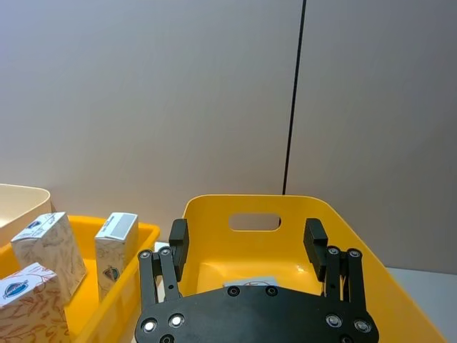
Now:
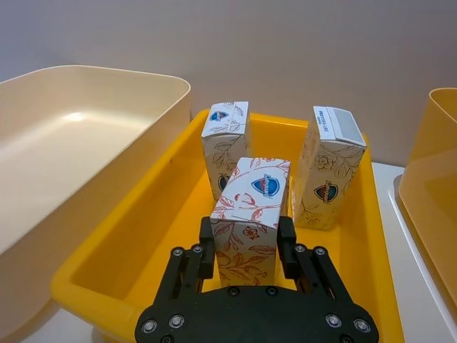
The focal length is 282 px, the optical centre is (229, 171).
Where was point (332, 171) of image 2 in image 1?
[109, 258]
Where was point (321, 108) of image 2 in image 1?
[116, 214]
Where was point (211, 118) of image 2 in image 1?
[28, 226]
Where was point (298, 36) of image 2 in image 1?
[123, 162]
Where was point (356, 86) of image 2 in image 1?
[168, 193]
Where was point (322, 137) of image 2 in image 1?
[97, 236]
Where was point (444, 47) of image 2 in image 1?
[210, 168]
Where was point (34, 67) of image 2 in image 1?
out of view
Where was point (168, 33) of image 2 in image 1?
[34, 159]
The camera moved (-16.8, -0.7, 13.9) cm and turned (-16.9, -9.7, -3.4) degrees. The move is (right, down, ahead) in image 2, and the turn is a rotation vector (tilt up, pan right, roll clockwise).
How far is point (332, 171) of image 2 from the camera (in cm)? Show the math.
Same point in image 1: (109, 258)
Lens distortion: small
Without the rotation = (109, 258) rotated by (16.9, 9.7, 3.4) degrees = (164, 165)
Shift in x = 164 - 332 = -168 px
Pixels from centre = 164 - 229 = -65 px
Depth = (focal length * move right - pixels from centre * move ahead) / shift = (282 * (-16.8) - (-65) * 13.9) / (-168) = (-4737.6 - (-903.5)) / (-168) = -3834.1 / (-168) = 22.8 cm
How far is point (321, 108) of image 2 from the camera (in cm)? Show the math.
Same point in image 1: (116, 214)
Lens distortion: small
Without the rotation = (116, 214) rotated by (16.9, 9.7, 3.4) degrees = (169, 125)
Shift in x = 169 - 321 = -152 px
Pixels from centre = 169 - 229 = -60 px
Depth = (focal length * move right - pixels from centre * move ahead) / shift = (282 * (-16.8) - (-60) * 13.9) / (-152) = (-4737.6 - (-834)) / (-152) = -3903.6 / (-152) = 25.7 cm
